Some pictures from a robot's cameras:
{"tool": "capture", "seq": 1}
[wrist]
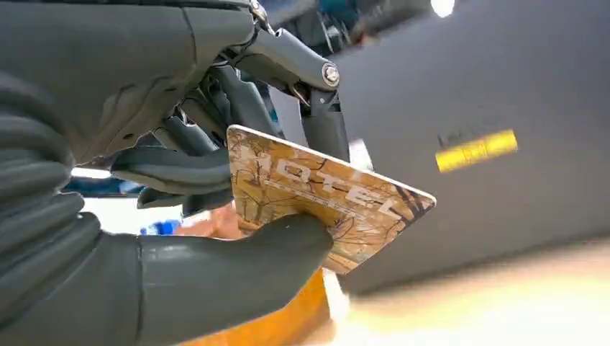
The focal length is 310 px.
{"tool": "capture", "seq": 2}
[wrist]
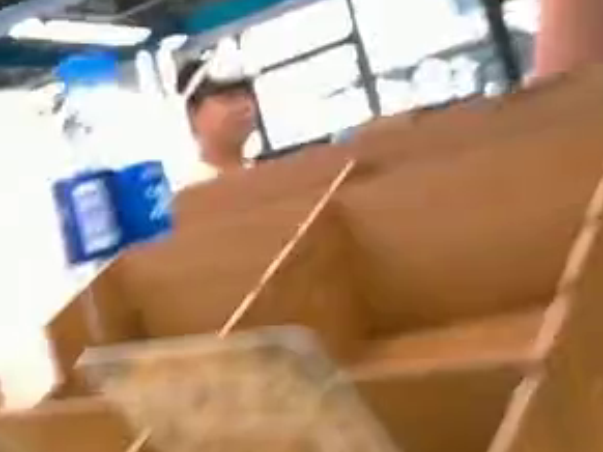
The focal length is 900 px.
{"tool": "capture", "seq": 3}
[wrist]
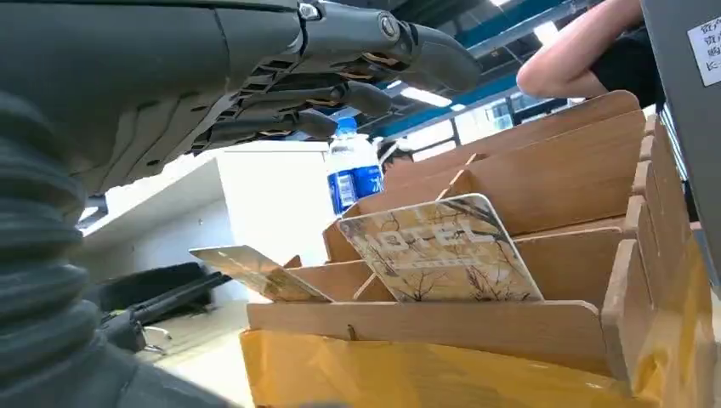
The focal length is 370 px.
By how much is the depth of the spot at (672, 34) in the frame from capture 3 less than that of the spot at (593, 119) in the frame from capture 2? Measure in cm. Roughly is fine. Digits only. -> 9
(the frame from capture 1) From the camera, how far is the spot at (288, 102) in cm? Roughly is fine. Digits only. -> 34
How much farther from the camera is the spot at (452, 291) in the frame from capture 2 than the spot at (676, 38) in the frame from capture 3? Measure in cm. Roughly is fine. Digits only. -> 12
